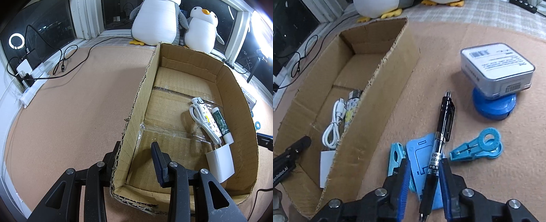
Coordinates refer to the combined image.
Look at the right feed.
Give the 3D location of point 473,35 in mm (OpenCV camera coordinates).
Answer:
(99, -125, 212)

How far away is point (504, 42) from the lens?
0.610 feet

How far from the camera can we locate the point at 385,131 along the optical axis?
0.185 meters

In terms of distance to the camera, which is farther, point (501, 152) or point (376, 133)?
point (376, 133)

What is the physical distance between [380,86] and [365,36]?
0.473 ft

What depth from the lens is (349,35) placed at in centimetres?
24.8

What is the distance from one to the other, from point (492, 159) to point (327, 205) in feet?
0.468

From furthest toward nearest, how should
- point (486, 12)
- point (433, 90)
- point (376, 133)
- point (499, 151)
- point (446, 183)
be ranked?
point (486, 12), point (433, 90), point (376, 133), point (499, 151), point (446, 183)

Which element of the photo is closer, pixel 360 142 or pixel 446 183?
pixel 446 183

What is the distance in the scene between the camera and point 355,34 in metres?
0.240

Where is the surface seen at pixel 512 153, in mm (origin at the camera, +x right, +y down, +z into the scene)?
(101, 41, 123)

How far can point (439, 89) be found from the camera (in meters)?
0.185

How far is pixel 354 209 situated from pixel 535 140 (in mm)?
171

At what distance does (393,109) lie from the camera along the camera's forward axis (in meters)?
0.196

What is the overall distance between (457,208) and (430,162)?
72 millimetres

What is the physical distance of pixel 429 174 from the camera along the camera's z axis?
13.0 cm

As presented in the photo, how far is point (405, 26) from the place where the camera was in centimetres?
16.0

